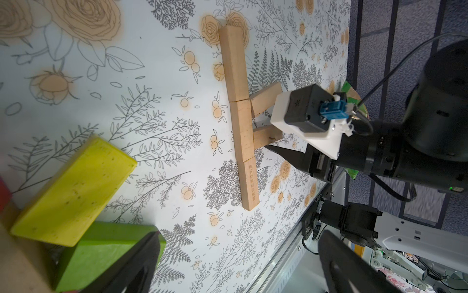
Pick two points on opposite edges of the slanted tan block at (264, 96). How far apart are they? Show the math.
Actual span ≈ 2.8 cm
Endpoints: (260, 90), (270, 106)
Span in the image = √((270 - 260)² + (106 - 90)²) = 19 px
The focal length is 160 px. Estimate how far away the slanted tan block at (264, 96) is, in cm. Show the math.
Distance = focal length × actual span / span in the image = 160 × 2.8 / 19 = 23.6 cm
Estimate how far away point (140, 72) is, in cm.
13.8
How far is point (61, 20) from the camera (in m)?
0.105
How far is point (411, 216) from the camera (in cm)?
58.8
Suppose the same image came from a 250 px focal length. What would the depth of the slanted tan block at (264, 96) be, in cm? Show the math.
Distance = focal length × actual span / span in the image = 250 × 2.8 / 19 = 36.8 cm
